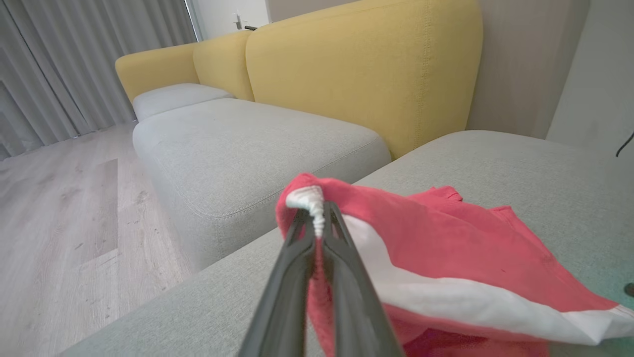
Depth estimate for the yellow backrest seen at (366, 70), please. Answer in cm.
The depth is 72 cm.

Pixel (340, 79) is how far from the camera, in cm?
About 82 cm from the camera.

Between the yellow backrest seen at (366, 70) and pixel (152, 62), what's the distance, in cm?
Roughly 225 cm.

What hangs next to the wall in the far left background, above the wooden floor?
A grey curtain

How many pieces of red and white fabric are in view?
One

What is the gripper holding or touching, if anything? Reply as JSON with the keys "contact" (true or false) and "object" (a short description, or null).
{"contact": true, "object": "red and white cloth"}

